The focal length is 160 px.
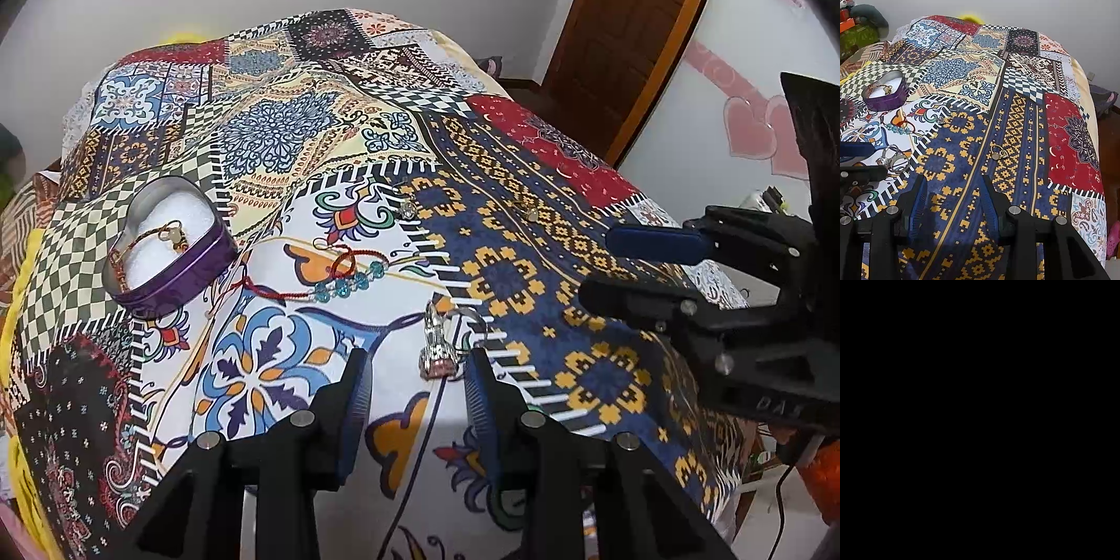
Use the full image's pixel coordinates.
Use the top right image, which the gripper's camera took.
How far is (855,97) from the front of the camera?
281mm

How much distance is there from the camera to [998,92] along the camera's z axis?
261 millimetres

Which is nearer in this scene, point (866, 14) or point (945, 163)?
point (945, 163)

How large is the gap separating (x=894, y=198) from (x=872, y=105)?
0.219 meters

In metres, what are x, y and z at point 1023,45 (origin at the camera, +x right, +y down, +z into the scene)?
(0.201, -0.391, 0.570)

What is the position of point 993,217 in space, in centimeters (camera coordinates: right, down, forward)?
(0.8, 4.1, 7.9)

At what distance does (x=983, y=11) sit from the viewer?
1.023 m

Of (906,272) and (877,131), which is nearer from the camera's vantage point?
(906,272)

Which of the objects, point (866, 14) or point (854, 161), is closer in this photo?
point (854, 161)

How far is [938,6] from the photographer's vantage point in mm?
1006

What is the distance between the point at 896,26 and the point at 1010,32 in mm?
1295

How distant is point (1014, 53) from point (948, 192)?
22.34 inches

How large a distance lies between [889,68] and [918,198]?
0.407 m

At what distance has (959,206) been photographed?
0.132 m

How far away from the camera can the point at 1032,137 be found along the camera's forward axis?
8.79 inches

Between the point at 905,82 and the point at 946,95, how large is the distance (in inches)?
4.42

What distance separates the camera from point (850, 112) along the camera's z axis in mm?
256

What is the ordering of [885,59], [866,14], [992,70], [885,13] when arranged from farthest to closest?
[885,13]
[866,14]
[885,59]
[992,70]

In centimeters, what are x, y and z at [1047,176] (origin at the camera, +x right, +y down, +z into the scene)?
(8.3, 4.2, 17.8)

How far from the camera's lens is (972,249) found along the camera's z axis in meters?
0.102

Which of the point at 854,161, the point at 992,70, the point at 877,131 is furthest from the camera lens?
the point at 992,70

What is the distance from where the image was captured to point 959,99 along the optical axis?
23.5cm

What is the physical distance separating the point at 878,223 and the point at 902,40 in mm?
587
